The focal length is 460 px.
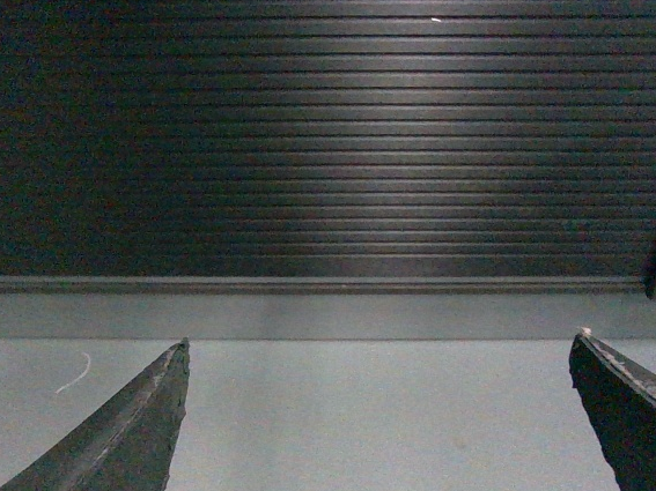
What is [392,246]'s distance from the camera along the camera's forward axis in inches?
29.91

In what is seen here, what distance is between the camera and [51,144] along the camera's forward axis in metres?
0.670

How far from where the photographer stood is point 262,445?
731 millimetres

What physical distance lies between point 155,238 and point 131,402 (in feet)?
2.351

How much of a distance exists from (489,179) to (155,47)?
504 mm

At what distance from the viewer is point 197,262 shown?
776 mm

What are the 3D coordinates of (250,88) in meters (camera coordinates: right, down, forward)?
(-0.106, -0.217, 0.641)

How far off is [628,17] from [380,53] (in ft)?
1.030

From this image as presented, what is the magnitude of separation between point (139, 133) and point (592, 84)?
2.072ft

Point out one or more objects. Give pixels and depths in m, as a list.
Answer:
- checkout [323,125]: 0.660 m

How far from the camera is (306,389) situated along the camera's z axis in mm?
811

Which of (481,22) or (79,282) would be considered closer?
(481,22)

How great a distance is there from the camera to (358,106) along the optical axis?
25.65 inches

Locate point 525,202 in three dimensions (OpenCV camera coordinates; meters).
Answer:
(0.305, -0.066, 0.712)

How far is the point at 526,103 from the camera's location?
25.14 inches

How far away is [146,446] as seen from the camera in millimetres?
81
